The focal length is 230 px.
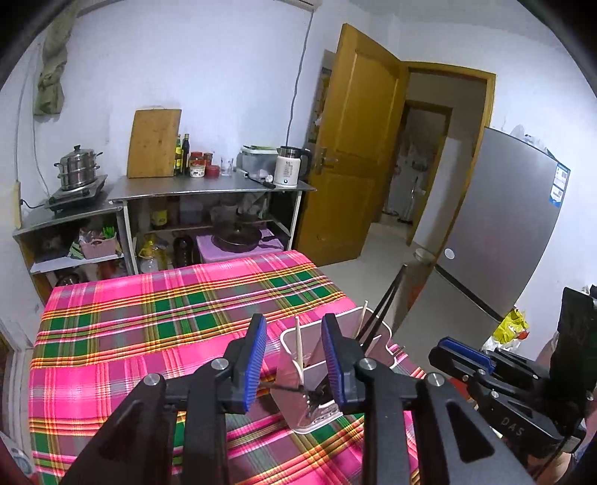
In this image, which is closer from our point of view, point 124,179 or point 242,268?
point 242,268

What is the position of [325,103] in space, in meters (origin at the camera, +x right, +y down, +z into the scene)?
(0.188, -0.994, 1.186)

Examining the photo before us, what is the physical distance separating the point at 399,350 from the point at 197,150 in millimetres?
1530

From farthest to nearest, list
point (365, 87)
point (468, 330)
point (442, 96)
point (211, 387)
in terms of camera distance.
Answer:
point (442, 96)
point (365, 87)
point (468, 330)
point (211, 387)

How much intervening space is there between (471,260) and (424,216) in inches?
82.92

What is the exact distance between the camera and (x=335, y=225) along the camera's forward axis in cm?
182.4

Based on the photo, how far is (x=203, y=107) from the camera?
1.14 meters

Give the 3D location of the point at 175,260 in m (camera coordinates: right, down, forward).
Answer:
(-0.878, -0.004, 1.518)

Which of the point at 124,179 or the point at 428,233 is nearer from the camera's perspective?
the point at 124,179

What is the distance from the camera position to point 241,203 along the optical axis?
5.029ft

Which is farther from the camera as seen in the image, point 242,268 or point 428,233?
point 428,233

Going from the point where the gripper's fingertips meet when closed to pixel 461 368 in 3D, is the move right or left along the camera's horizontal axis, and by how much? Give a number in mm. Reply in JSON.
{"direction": "right", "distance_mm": 124}

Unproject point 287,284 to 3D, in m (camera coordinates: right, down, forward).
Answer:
(-0.020, 0.059, 0.570)

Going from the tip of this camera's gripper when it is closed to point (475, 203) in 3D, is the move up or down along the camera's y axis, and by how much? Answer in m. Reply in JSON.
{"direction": "up", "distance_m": 0.300}

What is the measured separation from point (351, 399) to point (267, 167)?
4.881 feet

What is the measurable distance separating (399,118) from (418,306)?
60.94 inches

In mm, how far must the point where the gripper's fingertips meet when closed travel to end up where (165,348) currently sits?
329

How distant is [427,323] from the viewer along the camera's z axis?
1.11 meters

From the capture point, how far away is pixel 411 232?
2909mm

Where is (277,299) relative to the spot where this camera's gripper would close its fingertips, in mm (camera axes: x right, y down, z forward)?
(-43, 53, 384)

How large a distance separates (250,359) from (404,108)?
3727 mm

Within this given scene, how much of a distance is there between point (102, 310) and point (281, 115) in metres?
1.63

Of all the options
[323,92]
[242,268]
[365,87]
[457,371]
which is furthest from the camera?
[323,92]

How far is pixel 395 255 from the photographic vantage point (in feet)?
8.32

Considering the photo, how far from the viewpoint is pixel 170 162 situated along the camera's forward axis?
116.9 cm

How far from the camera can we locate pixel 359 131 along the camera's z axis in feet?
4.69

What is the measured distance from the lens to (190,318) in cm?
40.8
